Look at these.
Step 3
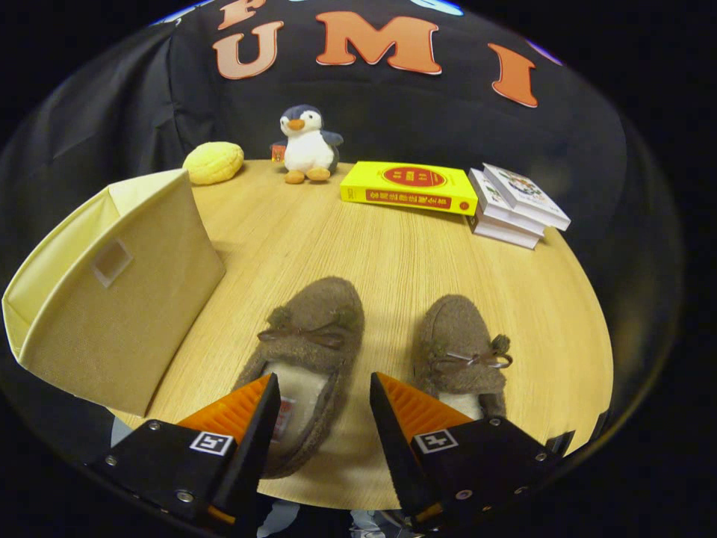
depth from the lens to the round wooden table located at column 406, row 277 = 33.1 cm
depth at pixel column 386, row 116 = 59.7 cm
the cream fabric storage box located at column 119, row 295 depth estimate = 13.1 cm
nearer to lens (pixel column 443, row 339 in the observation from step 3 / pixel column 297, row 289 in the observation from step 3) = pixel column 443, row 339 in the observation from step 3
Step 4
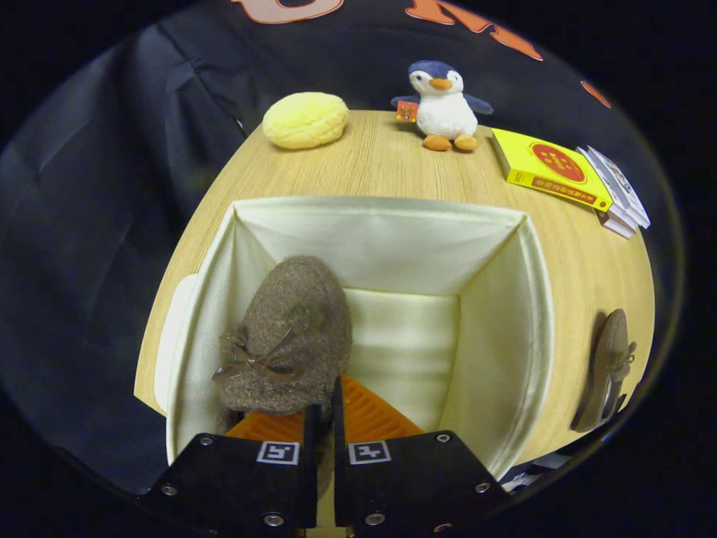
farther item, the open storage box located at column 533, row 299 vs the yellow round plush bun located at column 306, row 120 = the yellow round plush bun
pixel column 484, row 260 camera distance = 17.6 cm
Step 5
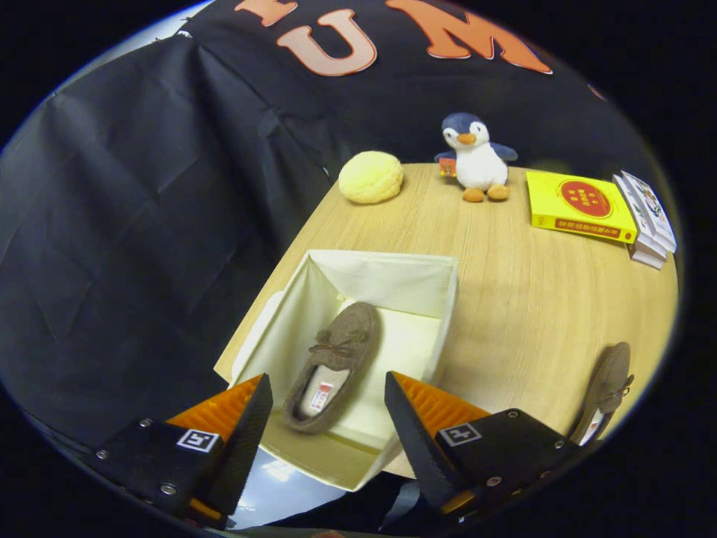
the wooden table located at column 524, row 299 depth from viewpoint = 33.7 cm
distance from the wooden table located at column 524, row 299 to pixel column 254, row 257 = 95.7 cm
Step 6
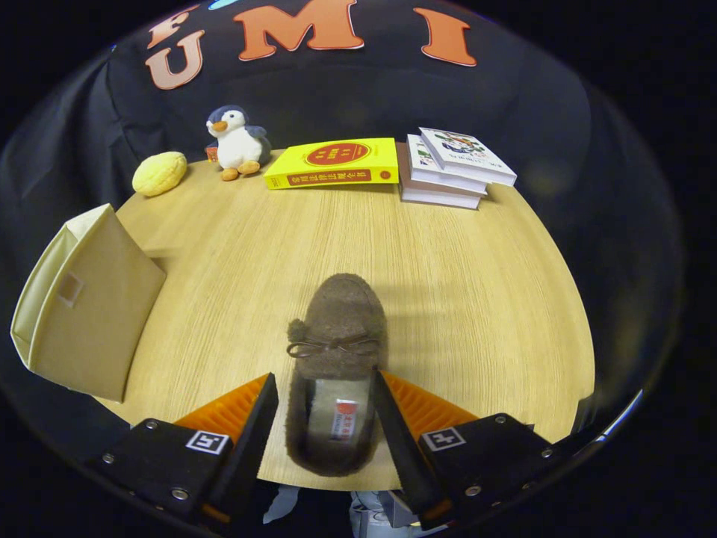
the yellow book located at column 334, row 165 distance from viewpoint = 41.8 cm
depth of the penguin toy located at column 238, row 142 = 45.3 cm
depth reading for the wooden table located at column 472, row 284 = 31.4 cm
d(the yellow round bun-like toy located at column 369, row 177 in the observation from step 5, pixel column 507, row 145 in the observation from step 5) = 46.0 cm
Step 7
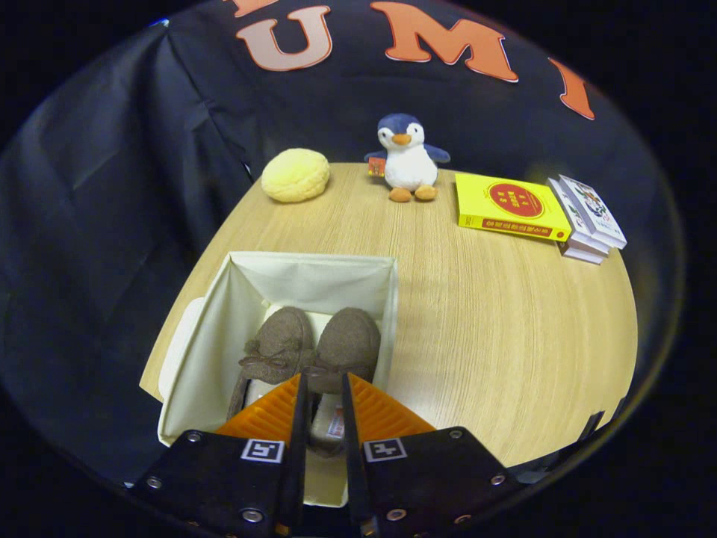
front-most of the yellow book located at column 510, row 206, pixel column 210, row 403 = pixel column 210, row 403
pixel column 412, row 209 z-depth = 52.8 cm
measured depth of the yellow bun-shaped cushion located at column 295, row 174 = 50.8 cm
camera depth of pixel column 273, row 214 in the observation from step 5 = 106.4 cm
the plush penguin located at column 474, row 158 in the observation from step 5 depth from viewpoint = 43.9 cm
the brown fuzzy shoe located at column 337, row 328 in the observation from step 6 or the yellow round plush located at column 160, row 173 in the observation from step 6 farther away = the yellow round plush
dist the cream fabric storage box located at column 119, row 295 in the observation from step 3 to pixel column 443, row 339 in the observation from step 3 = 28.2 cm
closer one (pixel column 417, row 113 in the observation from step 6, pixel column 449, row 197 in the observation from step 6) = pixel column 449, row 197 in the observation from step 6
